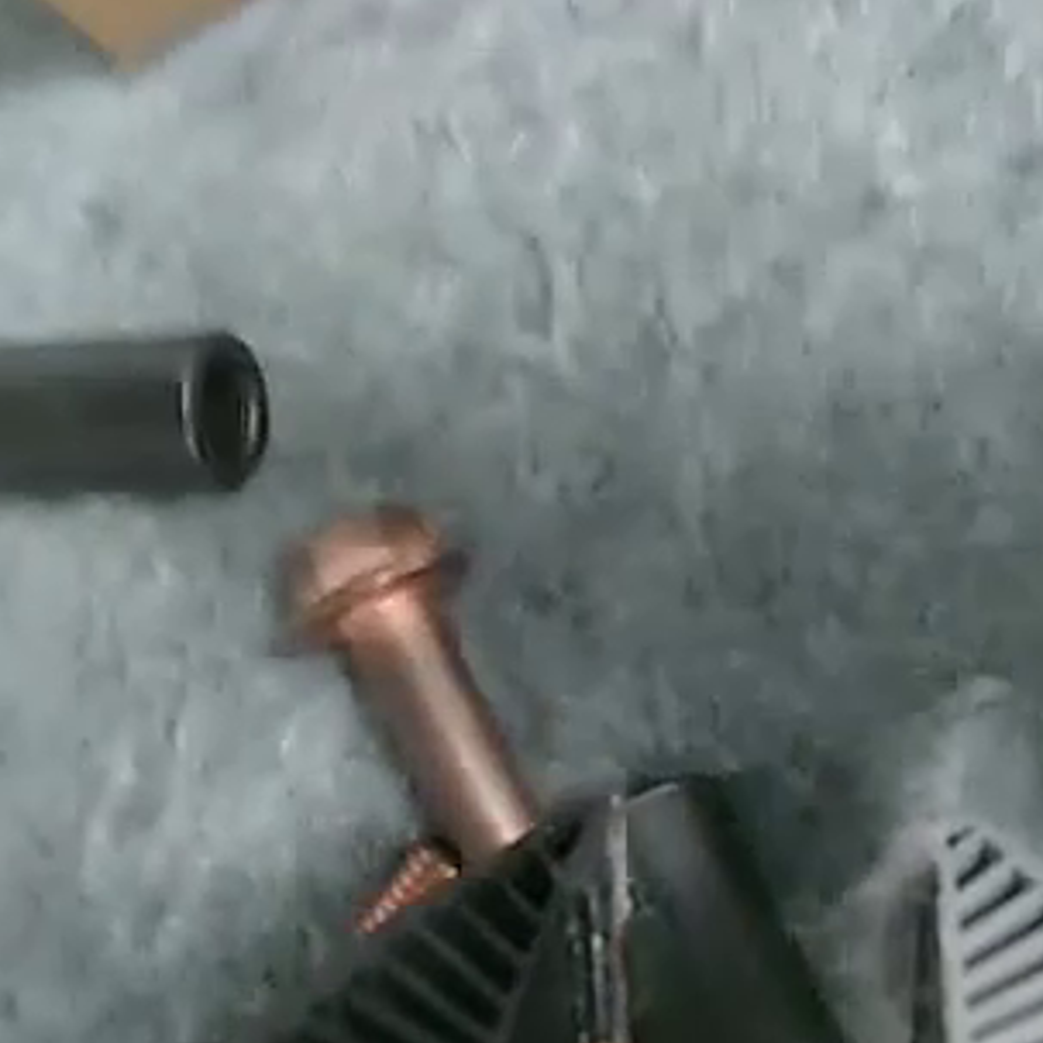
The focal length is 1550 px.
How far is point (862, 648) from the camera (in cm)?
15.8
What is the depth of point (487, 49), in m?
0.18
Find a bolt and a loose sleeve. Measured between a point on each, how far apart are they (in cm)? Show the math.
Bolt: at (418, 697), depth ≈ 16.1 cm
Loose sleeve: at (101, 414), depth ≈ 16.7 cm
Difference in the image plane ≈ 4.6 cm
Depth difference = 16.7 - 16.1 = 0.6 cm
Straight-line distance = √(difference in the image plane² + depth difference²) = √(4.6² + 0.6²) = 4.6 cm
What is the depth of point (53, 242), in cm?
18.7
